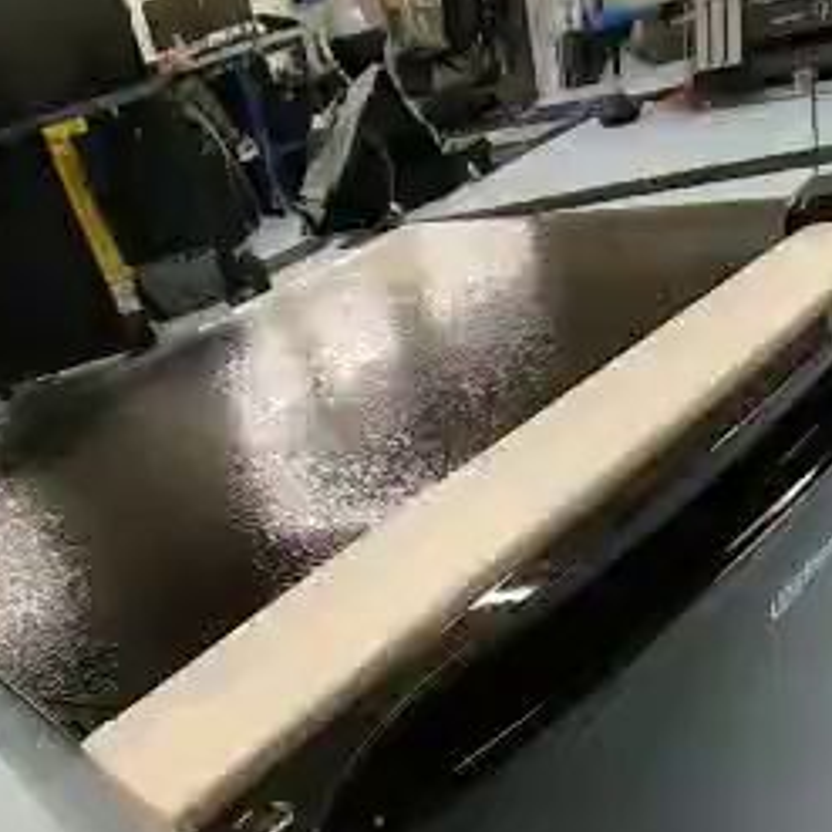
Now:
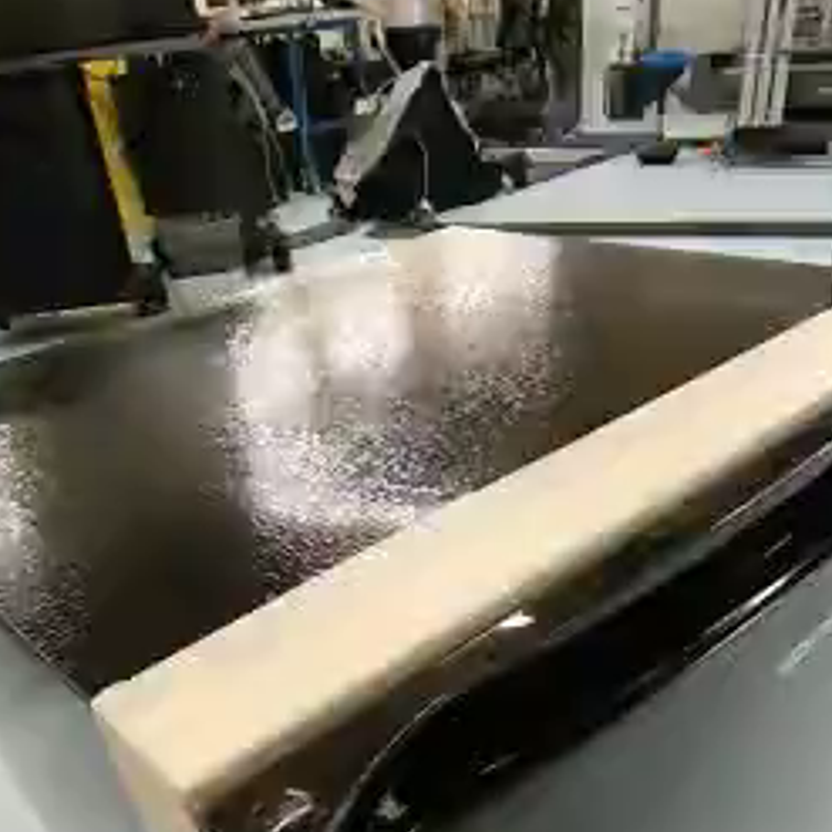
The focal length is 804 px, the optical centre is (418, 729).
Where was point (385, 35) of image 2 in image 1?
[331, 46]
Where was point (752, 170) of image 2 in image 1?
[718, 112]
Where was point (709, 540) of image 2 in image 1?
[682, 491]
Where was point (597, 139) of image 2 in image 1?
[558, 110]
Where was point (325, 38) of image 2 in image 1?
[273, 61]
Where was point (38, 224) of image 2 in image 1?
[24, 292]
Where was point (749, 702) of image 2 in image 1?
[745, 651]
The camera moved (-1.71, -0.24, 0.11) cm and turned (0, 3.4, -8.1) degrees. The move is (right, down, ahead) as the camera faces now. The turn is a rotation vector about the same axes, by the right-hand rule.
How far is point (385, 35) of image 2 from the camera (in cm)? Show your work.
In image 1: (331, 46)
Lens distortion: too large to triangulate
Depth ≈ 433.5 cm
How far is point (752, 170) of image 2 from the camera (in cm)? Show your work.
In image 1: (718, 112)
Lens distortion: too large to triangulate
Depth ≈ 474.9 cm
